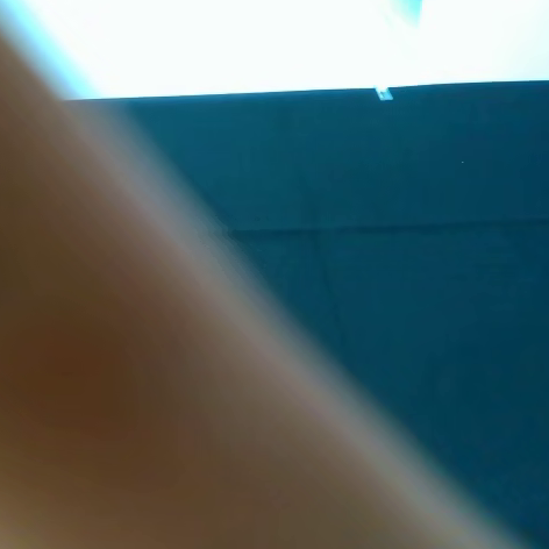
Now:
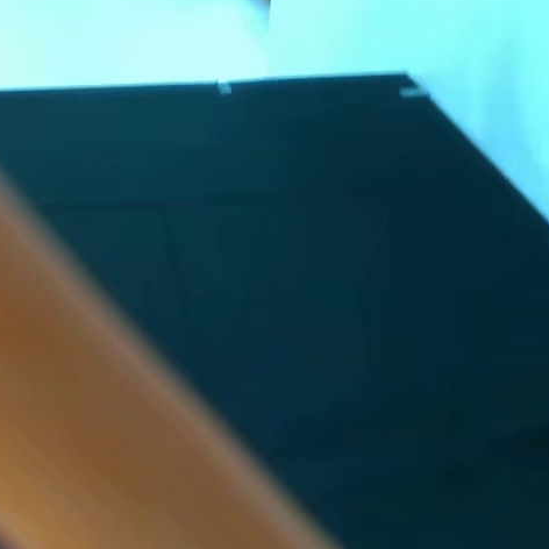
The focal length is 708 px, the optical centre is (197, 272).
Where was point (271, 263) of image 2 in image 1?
[453, 322]
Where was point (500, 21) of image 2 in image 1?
out of view
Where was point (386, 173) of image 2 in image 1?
out of view
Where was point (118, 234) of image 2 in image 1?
[270, 277]
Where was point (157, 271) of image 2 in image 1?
[317, 326]
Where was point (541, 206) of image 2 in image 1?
out of view
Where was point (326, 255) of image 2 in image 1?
[521, 314]
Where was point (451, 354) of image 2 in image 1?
out of view
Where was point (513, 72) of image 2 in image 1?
out of view
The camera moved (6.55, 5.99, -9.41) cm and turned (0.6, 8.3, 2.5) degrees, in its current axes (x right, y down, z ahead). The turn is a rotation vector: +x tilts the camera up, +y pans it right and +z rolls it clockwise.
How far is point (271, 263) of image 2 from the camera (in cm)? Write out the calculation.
Same point in image 1: (453, 322)
Lens distortion: small
Corrected for the turn = (453, 322) rotated by (-0.6, -8.3, -2.5) degrees = (344, 319)
Shift in x = 344 - 271 = 73 px
Pixels from centre = 344 - 197 = 147 px
Depth = (focal length * move right - pixels from centre * move ahead) / shift = (708 * 6.55 - 147 * (-9.41)) / 73 = (4637.4 - (-1383.27)) / 73 = 6020.67 / 73 = 82.5 cm
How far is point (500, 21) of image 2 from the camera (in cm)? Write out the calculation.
Same point in image 1: out of view, so can't triangulate
Estimated depth ~ 102.1 cm
